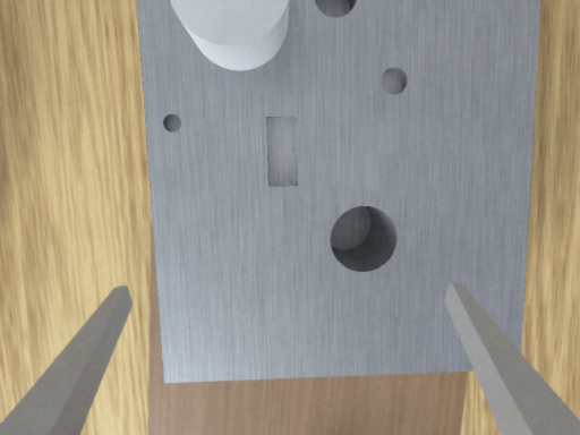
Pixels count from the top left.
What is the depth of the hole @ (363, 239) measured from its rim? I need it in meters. 0.05 meters
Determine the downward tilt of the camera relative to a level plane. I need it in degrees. 82 deg
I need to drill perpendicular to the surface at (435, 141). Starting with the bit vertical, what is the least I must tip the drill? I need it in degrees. 0 deg
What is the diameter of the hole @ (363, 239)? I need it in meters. 0.03 meters
